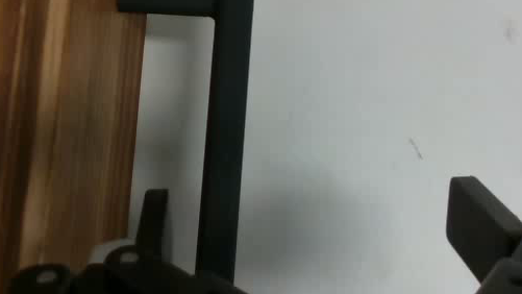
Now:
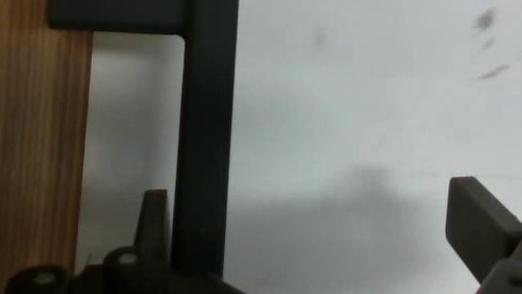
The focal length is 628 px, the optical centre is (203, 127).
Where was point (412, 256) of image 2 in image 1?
out of view
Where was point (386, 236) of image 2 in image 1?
out of view
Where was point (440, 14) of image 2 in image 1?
out of view
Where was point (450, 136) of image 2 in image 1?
out of view
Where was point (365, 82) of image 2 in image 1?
out of view
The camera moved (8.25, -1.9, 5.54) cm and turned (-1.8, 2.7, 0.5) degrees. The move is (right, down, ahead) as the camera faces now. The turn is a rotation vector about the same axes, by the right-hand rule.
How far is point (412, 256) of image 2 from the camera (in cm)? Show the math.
In image 1: out of view, so can't triangulate
Depth by eye ≈ 23.0 cm
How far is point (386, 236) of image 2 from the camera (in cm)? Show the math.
In image 1: out of view, so can't triangulate
Depth by eye ≈ 23.1 cm
